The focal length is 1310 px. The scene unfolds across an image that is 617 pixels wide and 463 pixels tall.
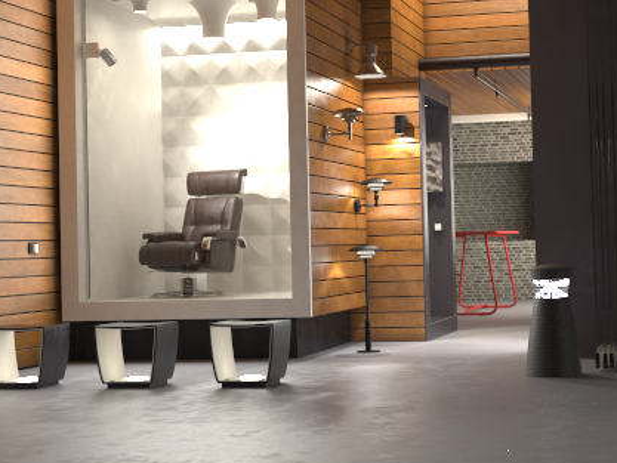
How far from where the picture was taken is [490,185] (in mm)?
19981

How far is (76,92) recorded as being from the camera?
10446 millimetres

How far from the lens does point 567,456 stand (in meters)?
5.05

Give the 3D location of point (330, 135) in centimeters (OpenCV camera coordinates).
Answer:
(18, -76, 1031)

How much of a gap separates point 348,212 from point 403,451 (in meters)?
5.71

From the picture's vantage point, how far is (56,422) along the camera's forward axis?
677 cm

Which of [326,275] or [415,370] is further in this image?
[326,275]

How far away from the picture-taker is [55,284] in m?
10.4

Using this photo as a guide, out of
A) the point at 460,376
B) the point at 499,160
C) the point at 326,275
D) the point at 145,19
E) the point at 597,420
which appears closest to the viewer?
the point at 597,420

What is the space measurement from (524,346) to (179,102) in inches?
153

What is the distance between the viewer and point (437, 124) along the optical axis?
1264cm

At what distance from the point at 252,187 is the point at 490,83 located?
10.8 ft

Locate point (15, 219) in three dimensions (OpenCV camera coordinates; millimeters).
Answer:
(-2132, -91, 9889)

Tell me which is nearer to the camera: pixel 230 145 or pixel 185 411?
pixel 185 411

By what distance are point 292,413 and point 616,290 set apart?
2.98 meters

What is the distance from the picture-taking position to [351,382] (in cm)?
816

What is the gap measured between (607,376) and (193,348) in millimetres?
3632

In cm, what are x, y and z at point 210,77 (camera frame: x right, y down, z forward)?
(-87, -139, 1191)

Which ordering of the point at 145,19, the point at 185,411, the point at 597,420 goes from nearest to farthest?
the point at 597,420, the point at 185,411, the point at 145,19

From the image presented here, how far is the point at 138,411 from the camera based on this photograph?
23.2ft

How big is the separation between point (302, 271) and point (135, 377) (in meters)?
1.91

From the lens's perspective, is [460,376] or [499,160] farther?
[499,160]

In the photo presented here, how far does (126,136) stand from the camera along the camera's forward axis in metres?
11.3
